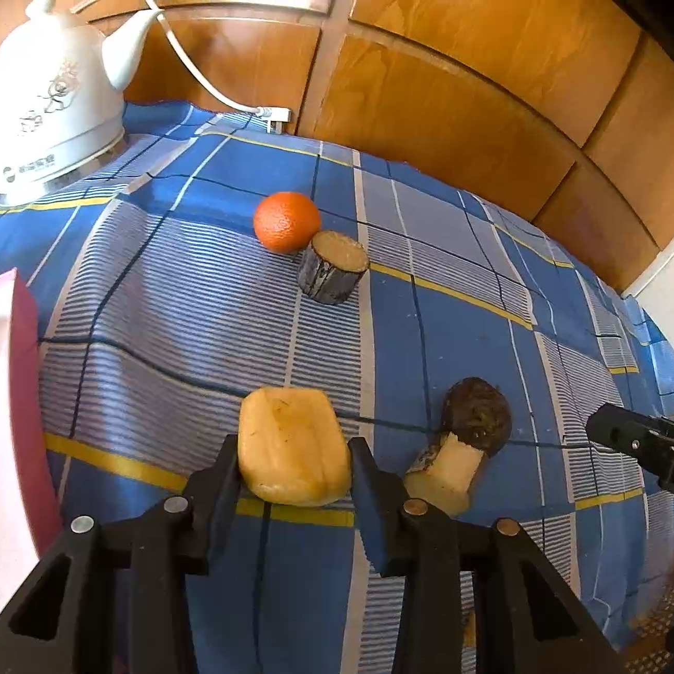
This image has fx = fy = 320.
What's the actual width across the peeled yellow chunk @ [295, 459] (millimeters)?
Around 36 mm across.
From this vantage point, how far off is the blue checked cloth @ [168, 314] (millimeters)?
Maybe 143 mm.
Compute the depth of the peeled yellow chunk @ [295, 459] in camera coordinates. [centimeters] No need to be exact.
It's about 9 cm away.
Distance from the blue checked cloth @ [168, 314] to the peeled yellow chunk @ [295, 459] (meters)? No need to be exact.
My estimate is 0.09 m.
